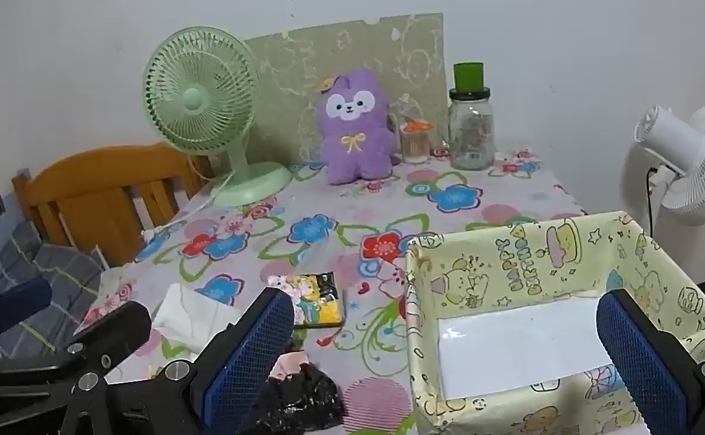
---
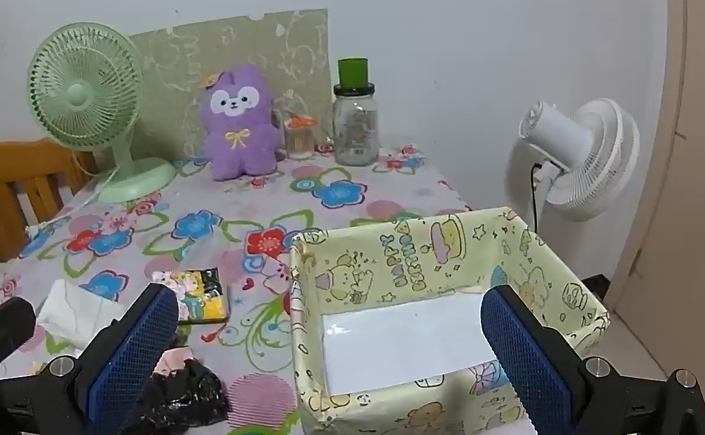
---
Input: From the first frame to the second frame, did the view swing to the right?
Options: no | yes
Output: yes
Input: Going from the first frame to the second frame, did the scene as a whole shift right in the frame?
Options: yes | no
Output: no
